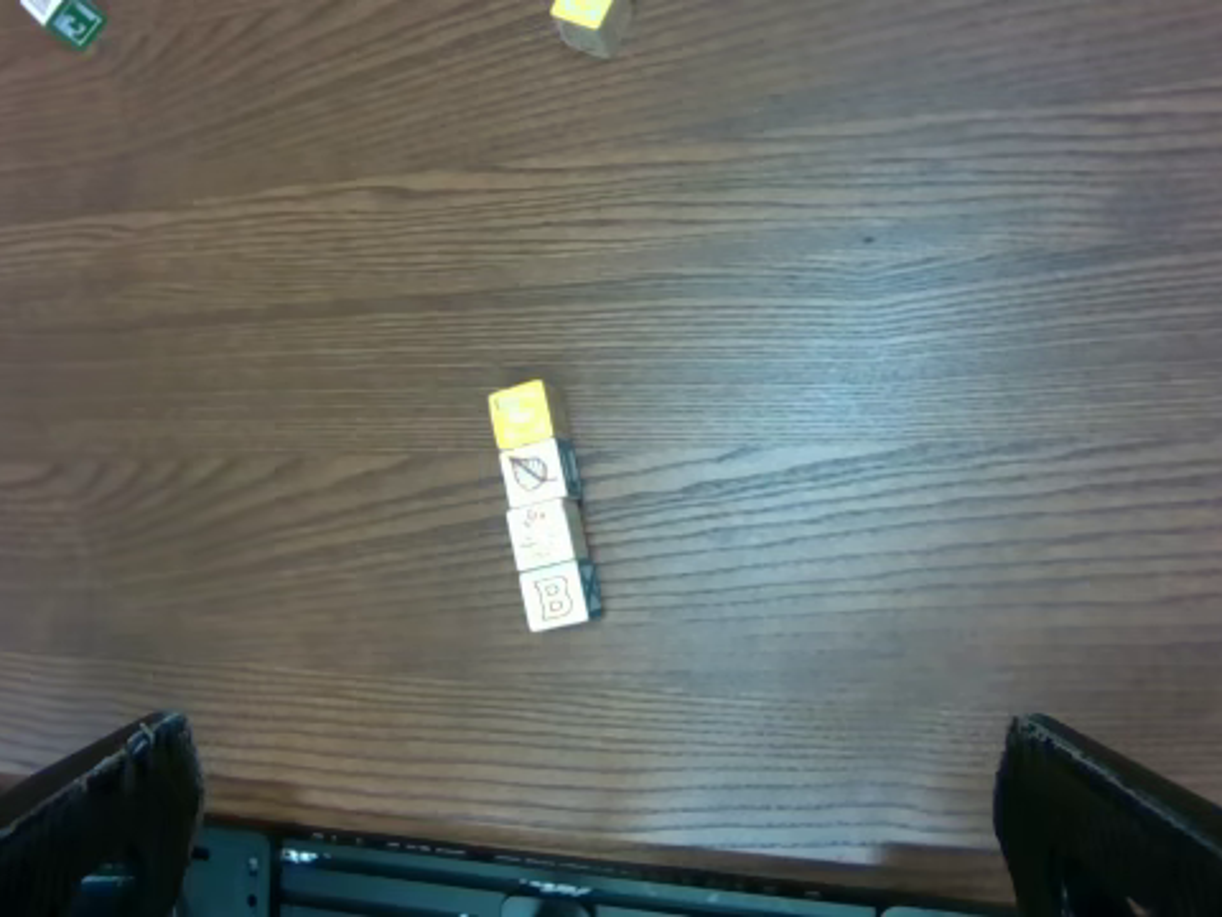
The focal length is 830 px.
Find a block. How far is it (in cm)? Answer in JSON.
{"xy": [558, 587], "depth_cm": 39.9}
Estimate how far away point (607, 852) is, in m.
0.411
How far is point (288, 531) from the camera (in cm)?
47.7
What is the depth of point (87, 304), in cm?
53.2
